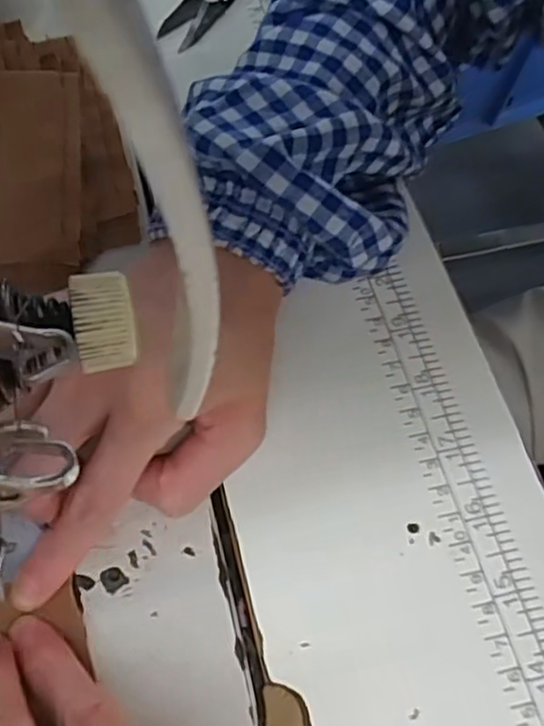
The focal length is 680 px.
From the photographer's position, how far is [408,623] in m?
0.24

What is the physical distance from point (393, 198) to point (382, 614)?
154mm

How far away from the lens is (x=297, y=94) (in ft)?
0.78

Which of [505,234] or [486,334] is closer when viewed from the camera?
[486,334]

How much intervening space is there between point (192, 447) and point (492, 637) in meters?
0.12

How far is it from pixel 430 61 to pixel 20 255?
18.8cm

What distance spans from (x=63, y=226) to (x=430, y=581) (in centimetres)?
19.1

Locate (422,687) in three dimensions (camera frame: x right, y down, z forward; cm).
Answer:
(4.6, 10.1, 23.1)

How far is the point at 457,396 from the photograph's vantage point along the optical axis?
0.27 metres

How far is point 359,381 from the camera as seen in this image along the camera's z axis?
269mm

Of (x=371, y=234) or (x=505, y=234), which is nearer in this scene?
(x=371, y=234)

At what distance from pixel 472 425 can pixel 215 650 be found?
123mm

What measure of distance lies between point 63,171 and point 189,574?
17.0 cm

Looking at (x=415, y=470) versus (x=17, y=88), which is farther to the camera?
(x=17, y=88)

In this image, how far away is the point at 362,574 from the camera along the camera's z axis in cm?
24.2

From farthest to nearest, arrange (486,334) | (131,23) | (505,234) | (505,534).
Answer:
(505,234), (486,334), (131,23), (505,534)

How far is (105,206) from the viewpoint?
28.5cm

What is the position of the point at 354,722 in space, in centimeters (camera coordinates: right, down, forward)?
(2.4, 10.9, 22.4)

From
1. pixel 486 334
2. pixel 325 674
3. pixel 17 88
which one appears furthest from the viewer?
pixel 486 334

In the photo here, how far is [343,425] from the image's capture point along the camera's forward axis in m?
0.26

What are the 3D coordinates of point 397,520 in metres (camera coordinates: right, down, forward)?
(0.042, 0.054, 0.251)

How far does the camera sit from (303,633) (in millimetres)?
232

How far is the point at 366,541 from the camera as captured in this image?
0.25m
